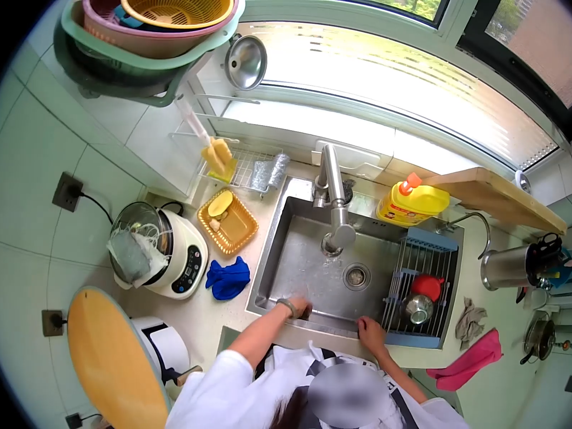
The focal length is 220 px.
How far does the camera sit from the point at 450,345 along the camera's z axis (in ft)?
1.60

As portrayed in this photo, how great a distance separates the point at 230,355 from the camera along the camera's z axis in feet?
1.10

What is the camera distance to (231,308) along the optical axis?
0.60 m

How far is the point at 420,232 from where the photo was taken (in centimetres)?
67.4

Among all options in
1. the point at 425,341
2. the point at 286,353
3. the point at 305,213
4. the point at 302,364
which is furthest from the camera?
the point at 305,213

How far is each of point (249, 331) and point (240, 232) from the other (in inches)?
12.79

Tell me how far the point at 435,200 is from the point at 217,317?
68.9cm

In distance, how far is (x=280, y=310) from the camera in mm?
495

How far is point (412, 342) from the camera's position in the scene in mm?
535

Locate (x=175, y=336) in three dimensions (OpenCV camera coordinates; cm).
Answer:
(-35.1, 36.7, 54.0)

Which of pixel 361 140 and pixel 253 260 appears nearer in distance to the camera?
pixel 361 140

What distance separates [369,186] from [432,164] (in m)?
0.22

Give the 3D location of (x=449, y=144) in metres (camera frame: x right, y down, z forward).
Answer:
(0.512, -0.234, 0.531)

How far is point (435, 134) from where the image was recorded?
53.9cm

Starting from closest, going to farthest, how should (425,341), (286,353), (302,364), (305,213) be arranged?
(302,364) → (286,353) → (425,341) → (305,213)

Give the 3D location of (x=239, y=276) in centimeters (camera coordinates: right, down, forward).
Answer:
(-13.5, 17.3, 59.9)

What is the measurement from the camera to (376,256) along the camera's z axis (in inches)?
32.34

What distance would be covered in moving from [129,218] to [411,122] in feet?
3.13

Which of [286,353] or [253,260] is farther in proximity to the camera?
[253,260]

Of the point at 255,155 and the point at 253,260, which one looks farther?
the point at 255,155

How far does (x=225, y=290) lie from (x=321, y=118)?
0.58m

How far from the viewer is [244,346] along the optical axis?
36.5 cm

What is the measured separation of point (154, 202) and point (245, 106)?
46.4 centimetres
